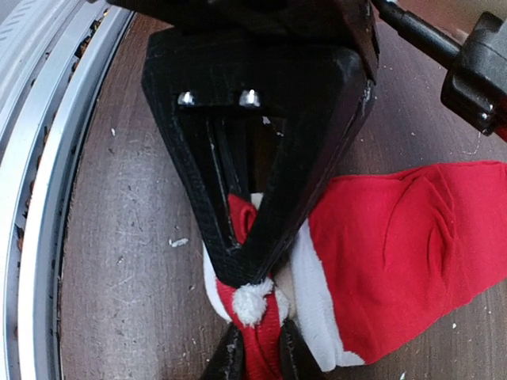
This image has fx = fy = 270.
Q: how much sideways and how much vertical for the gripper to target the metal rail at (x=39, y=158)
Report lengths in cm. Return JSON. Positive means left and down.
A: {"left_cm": 12, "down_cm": -6}
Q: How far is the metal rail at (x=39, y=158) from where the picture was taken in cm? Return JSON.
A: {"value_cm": 11}
